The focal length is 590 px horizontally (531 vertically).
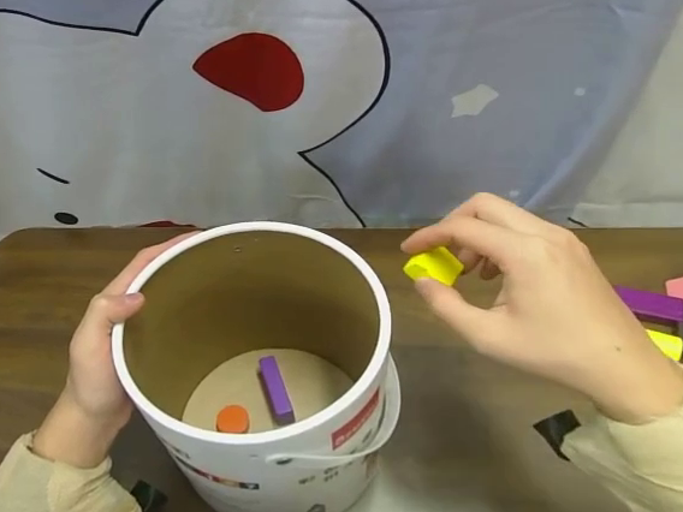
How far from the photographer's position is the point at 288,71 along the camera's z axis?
0.518 m

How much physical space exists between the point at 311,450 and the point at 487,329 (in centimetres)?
12.4

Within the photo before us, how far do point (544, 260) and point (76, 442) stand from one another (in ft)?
1.019

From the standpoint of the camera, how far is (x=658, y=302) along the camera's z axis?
2.105 ft

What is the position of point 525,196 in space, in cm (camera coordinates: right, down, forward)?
(19.1, -7.3, 67.8)

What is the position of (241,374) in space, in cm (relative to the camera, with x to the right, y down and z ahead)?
(-9.5, 12.4, 56.3)

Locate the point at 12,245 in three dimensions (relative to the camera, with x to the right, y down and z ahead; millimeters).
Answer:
(-426, -12, 707)

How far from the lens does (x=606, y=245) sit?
2.352 feet

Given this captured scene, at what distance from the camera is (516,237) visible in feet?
1.176

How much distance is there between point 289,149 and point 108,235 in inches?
11.73

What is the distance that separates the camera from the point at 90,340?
0.359m

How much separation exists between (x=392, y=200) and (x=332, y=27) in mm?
249

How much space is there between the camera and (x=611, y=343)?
13.69 inches

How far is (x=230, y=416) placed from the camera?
523mm

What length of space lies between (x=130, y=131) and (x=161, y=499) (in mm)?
384

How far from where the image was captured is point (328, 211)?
0.683 metres

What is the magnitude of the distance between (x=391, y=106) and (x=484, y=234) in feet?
0.766

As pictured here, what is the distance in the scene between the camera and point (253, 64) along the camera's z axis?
513mm
